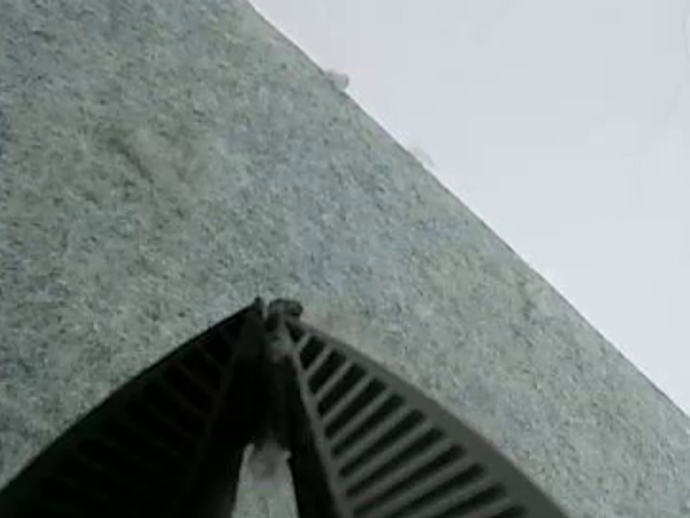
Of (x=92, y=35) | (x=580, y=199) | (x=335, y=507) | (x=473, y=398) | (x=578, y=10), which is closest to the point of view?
(x=335, y=507)

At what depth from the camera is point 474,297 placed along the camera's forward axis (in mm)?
425

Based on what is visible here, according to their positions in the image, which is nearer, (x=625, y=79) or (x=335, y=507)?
(x=335, y=507)

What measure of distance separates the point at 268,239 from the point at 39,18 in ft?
0.394

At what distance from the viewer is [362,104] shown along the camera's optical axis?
1.512ft

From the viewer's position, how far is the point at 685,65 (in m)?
0.416

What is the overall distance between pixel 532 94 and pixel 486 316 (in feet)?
0.382

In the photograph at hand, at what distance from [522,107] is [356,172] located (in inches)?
3.88

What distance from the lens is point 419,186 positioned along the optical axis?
452mm

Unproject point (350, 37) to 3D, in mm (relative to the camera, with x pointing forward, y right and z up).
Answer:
(443, 3, 116)

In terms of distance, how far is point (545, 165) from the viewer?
45.9 centimetres

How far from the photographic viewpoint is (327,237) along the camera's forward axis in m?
0.365

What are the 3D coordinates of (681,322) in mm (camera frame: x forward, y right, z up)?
(492, 188, -35)

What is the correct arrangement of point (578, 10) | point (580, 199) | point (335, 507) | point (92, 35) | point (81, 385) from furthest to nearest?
point (580, 199), point (578, 10), point (92, 35), point (81, 385), point (335, 507)

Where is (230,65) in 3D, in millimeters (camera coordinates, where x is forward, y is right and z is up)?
(389, -53, 89)

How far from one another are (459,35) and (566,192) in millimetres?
103

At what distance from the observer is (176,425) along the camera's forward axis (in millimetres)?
105

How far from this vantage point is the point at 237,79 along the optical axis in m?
0.388

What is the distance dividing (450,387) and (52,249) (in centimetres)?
17.8

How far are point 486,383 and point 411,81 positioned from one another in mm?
163

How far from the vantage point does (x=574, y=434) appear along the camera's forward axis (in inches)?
16.29

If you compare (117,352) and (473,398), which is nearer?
(117,352)

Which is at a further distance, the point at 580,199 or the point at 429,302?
the point at 580,199
